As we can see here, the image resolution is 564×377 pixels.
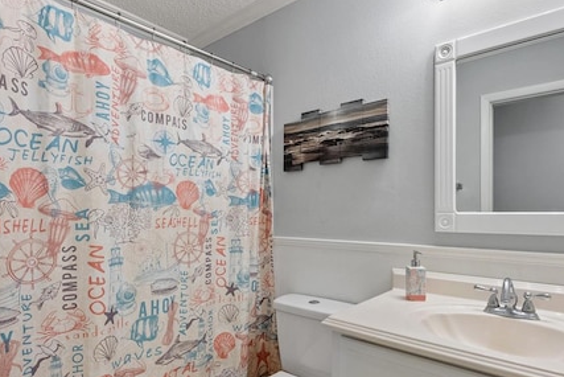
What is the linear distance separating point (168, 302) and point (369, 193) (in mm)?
1033

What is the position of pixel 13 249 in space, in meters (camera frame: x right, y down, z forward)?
(-0.88, 0.21, 1.09)

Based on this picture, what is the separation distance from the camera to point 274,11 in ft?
6.38

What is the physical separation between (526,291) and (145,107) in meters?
1.57

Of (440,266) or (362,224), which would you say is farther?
(362,224)

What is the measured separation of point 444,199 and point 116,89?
136cm

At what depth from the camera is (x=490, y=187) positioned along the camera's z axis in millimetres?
1170

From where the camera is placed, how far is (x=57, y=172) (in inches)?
47.0

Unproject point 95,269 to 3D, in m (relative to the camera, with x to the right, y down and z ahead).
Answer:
(-0.70, 0.31, 1.23)

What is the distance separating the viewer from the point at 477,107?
123 centimetres

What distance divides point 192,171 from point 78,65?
1.89 feet

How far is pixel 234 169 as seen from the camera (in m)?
1.76

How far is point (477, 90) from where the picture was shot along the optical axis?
123cm

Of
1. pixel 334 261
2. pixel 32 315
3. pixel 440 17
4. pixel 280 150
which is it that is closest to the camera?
pixel 32 315

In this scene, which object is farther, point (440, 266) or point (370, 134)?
point (370, 134)

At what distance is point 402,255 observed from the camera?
135cm

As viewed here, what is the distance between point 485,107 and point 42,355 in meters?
1.81

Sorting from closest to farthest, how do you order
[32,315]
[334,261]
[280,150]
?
[32,315] < [334,261] < [280,150]

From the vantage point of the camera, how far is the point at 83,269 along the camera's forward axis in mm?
1217

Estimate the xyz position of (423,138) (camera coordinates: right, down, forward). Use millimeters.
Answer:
(586, -201, 1348)

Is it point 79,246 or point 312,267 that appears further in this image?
point 312,267

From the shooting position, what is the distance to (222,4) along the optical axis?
1966 mm

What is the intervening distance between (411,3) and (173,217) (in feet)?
4.51
